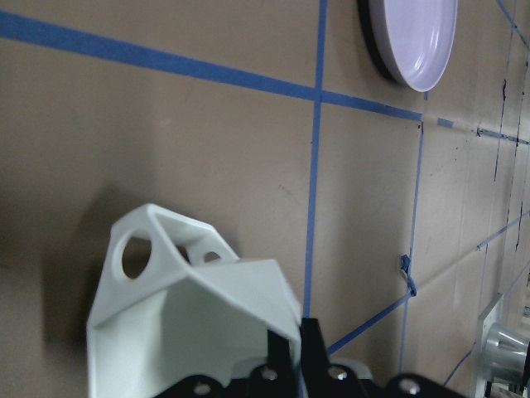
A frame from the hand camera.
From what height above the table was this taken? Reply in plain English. It's 17.9 centimeters up.
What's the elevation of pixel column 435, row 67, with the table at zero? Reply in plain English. It's 2.1 centimeters up.
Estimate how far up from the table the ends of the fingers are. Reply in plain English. I'd estimate 9.1 centimeters.
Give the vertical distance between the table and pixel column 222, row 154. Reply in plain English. It's 0.0 centimeters up.
